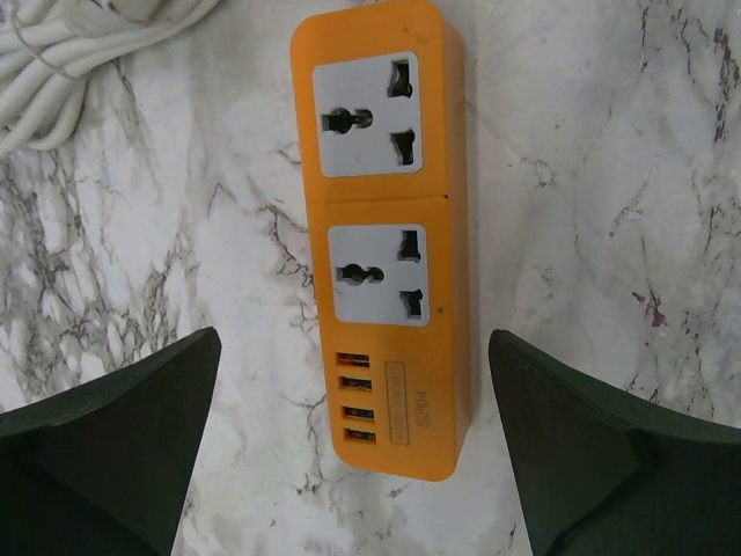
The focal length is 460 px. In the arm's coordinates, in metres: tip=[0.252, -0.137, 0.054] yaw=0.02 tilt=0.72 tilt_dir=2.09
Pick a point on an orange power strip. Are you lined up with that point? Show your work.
Orange power strip: pixel (379, 87)
Where the gripper would land, going straight down: (366, 330)
Offset right in the picture ≈ 0.006 m
Offset up in the picture ≈ 0.078 m
Picture right, in the arm's axes = (cos(yaw), sin(yaw)) = (cos(0.02), sin(0.02)) = (1.000, 0.020)
Picture up, in the arm's axes = (-sin(yaw), cos(yaw)) = (-0.020, 1.000)
Move = offset right × picture right + offset up × picture up = 0.006 × (1.000, 0.020) + 0.078 × (-0.020, 1.000) = (0.004, 0.078) m
Target = tip + move = (0.252, -0.137) + (0.004, 0.078) = (0.256, -0.059) m
Length of the move = √(0.004² + 0.078²) = 0.078 m
Lined up (within 0.02 m)? 0.078 ≥ 0.02, so no
